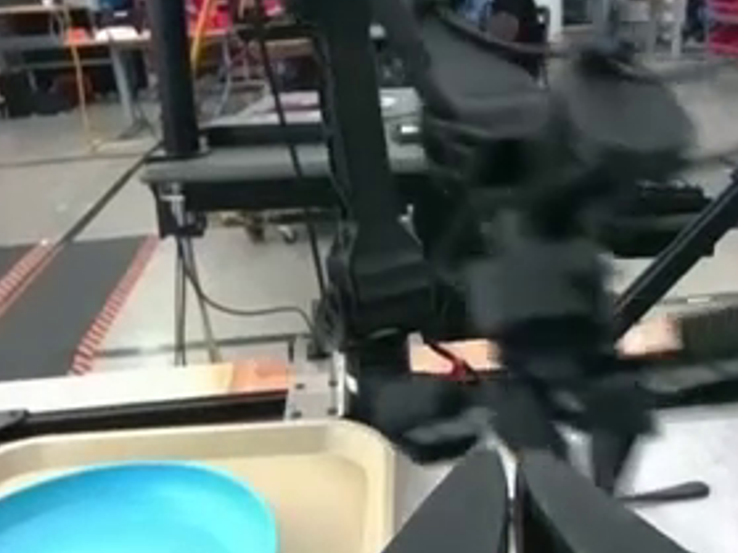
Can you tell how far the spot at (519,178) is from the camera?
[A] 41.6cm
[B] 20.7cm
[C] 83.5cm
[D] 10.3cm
A
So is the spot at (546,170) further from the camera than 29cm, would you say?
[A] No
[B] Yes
B
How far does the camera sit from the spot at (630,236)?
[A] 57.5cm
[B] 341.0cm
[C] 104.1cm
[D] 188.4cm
C
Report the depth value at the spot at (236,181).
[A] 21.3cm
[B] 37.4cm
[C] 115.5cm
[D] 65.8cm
C
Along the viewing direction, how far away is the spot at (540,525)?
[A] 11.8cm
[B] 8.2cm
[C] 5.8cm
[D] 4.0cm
B
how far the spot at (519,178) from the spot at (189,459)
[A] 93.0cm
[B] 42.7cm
B
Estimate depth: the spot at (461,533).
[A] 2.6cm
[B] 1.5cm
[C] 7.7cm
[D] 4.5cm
C
